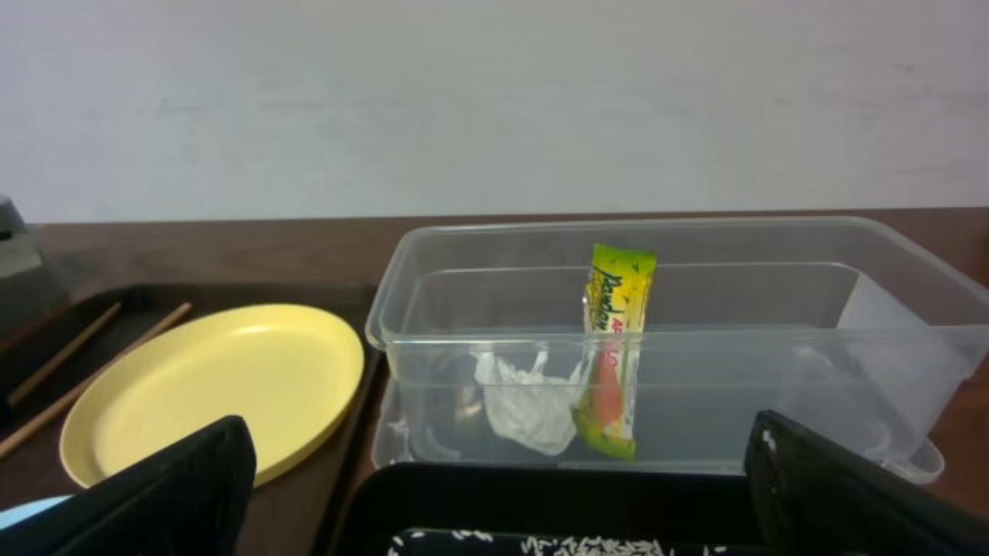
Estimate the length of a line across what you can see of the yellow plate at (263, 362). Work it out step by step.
True size ~ 18.0 cm
Edge pixels: (81, 397), (355, 392)
Size in the image = sqrt((355 - 81)**2 + (397 - 392)**2) = 274 px
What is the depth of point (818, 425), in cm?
26.2
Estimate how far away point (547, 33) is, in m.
0.519
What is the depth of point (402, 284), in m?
0.301
